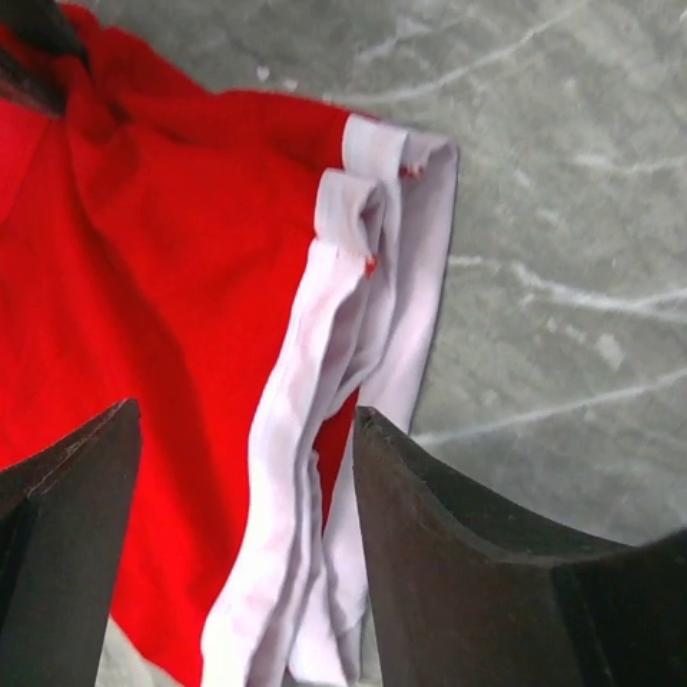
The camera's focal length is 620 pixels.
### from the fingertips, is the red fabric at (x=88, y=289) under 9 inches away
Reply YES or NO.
YES

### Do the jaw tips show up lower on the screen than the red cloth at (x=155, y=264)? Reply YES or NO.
YES

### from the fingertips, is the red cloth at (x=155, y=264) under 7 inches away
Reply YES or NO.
YES

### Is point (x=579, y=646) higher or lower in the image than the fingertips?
lower

